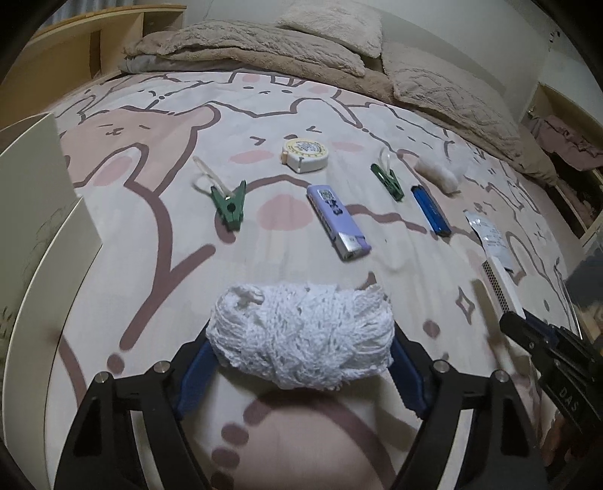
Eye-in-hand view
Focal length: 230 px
Tell me which of the tape measure at pixel column 305, row 154 and the cotton wad at pixel column 437, row 173 is more distant from the lens. Reply in plain English.
Given the tape measure at pixel column 305, row 154 and the cotton wad at pixel column 437, row 173, the farther one from the lens is the cotton wad.
Compute the depth of the purple lighter at pixel column 335, row 222 in camera coordinates. Use cm. Reply in plain English.
The image puts the purple lighter at pixel column 335, row 222 at a depth of 17.4 cm.
Find the distance between the blue lighter at pixel column 432, row 210 and the camera. Use cm. Reply in plain English.
From the lens, the blue lighter at pixel column 432, row 210 is about 22.8 cm away.
how far is it the tape measure at pixel column 305, row 154 to the cotton wad at pixel column 437, row 173
Use cm. Reply in plain English.
In the real scene, the tape measure at pixel column 305, row 154 and the cotton wad at pixel column 437, row 173 are separated by 20.2 cm, point to point.
